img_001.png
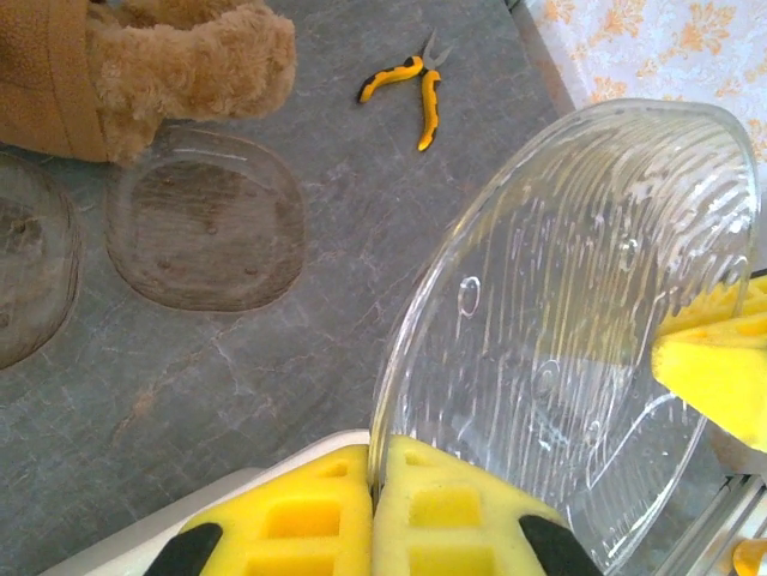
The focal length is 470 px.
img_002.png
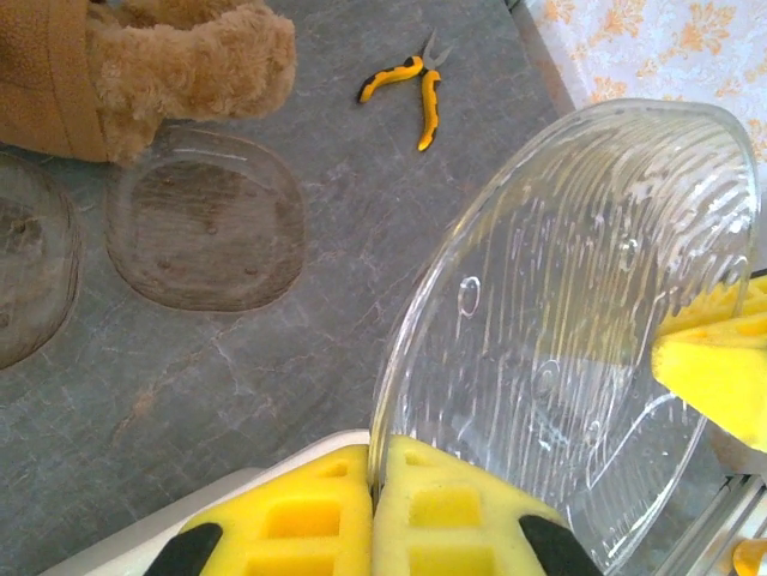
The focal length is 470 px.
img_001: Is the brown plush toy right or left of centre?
left
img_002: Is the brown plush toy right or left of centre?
left
